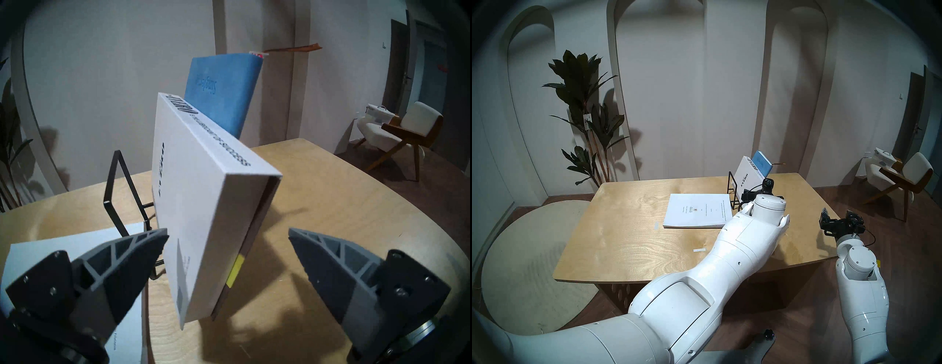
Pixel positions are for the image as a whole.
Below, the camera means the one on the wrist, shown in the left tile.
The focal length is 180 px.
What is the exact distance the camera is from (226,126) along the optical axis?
0.448 feet

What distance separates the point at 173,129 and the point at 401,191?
2.106 m

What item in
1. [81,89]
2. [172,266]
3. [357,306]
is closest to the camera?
[357,306]

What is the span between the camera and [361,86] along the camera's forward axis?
1.693m

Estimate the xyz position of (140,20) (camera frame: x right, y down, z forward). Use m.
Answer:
(-0.499, -0.881, 0.796)

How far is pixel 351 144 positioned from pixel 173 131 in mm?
2778

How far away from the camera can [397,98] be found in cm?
232.4

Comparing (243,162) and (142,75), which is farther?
(142,75)

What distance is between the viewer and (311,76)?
1399 millimetres

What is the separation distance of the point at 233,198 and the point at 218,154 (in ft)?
0.074

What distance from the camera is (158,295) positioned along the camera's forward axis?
210 millimetres

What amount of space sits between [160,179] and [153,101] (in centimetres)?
106.8

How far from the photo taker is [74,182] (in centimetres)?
124.6

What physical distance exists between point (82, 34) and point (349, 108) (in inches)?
95.31

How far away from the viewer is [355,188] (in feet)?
1.197

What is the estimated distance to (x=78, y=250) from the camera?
0.237 metres

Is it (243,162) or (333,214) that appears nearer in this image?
(243,162)

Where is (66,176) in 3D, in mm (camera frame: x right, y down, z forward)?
(-1277, -35, 1190)

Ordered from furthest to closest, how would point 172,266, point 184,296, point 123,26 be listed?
point 123,26, point 172,266, point 184,296

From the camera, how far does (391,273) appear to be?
0.169 feet

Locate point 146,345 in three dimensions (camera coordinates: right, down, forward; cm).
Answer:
(-9.0, 17.6, 15.4)

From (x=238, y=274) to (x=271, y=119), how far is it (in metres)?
1.682

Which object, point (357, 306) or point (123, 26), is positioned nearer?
point (357, 306)
